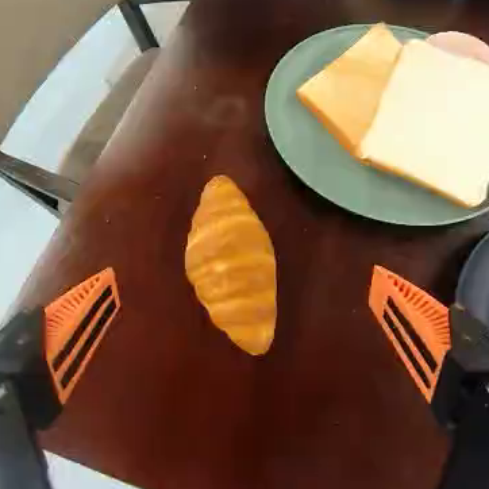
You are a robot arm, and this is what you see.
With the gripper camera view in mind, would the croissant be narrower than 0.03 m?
no
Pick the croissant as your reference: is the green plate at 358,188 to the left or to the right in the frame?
right
